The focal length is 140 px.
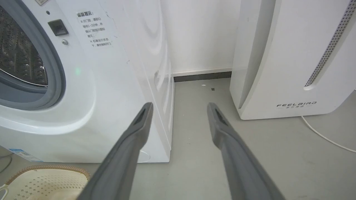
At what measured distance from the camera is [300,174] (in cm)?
41.5

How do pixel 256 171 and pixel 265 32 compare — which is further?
pixel 265 32

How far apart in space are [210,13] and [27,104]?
2.346 feet

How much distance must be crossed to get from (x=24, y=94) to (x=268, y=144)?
79.5cm

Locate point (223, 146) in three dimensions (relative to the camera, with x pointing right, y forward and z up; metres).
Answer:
(0.027, 0.081, -0.028)

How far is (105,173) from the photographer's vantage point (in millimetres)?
57

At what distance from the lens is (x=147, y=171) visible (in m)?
0.49

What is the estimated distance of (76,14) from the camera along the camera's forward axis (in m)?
0.17

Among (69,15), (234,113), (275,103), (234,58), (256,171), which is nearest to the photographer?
(256,171)

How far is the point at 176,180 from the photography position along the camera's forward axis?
0.46 m

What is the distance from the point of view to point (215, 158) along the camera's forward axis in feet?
1.62

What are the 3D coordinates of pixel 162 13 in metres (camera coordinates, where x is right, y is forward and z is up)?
(-0.064, 0.599, 0.379)

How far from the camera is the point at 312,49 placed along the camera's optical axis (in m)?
0.34

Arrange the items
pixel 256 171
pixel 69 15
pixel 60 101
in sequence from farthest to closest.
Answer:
pixel 60 101 → pixel 69 15 → pixel 256 171

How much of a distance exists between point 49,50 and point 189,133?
509 millimetres

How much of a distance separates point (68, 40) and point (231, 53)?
70.4 cm

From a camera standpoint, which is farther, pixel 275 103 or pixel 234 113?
pixel 234 113

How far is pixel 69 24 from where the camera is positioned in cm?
19.8

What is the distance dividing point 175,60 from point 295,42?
0.54m

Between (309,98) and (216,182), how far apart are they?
0.44 m

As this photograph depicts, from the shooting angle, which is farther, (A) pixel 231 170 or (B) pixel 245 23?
(B) pixel 245 23

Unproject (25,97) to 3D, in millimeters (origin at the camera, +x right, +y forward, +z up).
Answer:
(-399, 342, 2)

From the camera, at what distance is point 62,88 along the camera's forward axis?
0.29 metres
